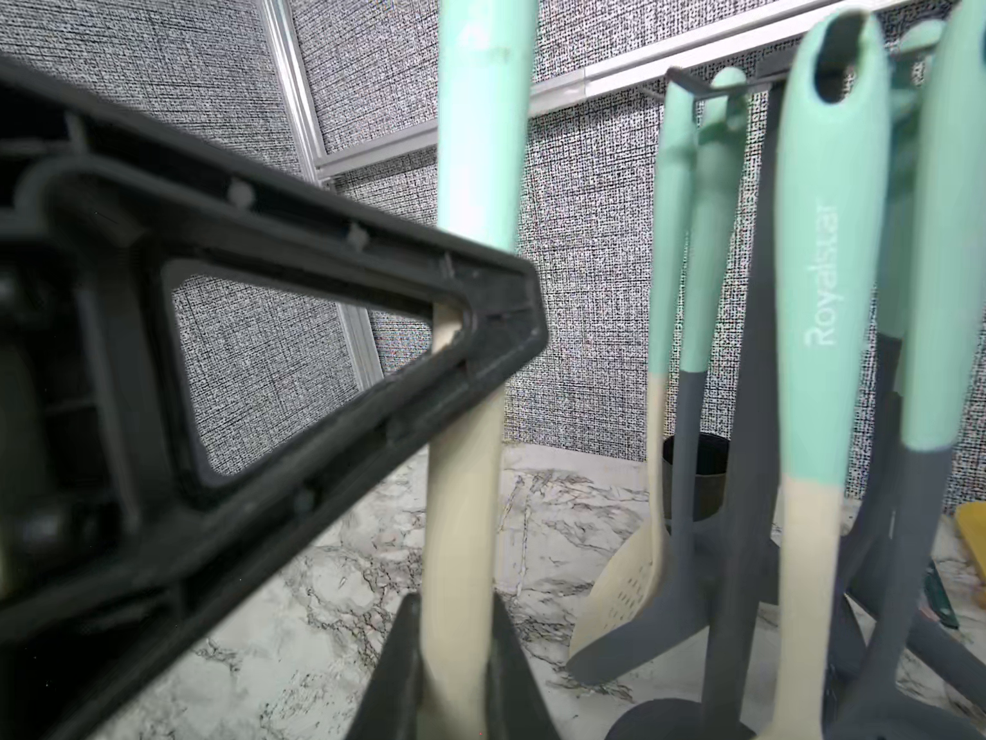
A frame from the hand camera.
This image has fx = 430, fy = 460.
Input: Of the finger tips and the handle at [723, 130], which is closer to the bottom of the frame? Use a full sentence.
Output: The finger tips are closer to the bottom edge than the handle at [723, 130].
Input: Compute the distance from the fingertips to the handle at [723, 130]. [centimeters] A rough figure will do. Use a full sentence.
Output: The gap between the jaw tips and the handle at [723, 130] is about 16 centimeters.
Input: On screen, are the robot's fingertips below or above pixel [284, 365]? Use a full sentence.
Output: The robot's fingertips appear below pixel [284, 365] in the frame.
